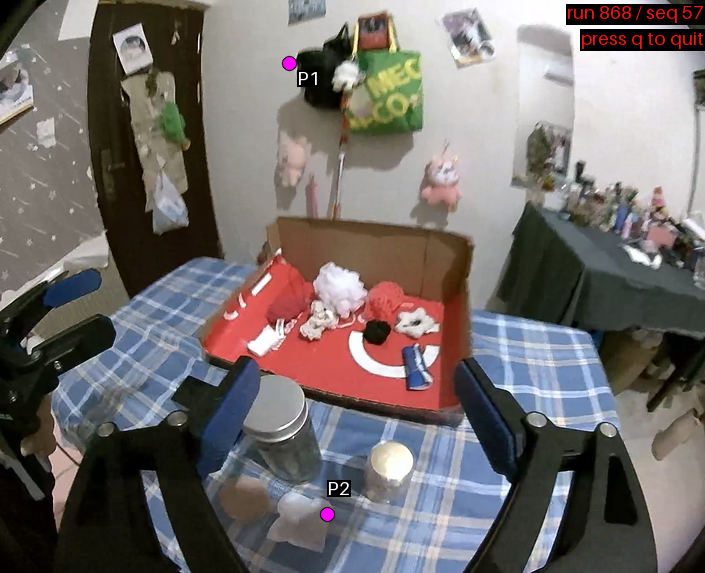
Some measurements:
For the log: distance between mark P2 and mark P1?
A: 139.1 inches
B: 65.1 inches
B

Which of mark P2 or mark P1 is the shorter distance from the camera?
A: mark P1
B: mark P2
B

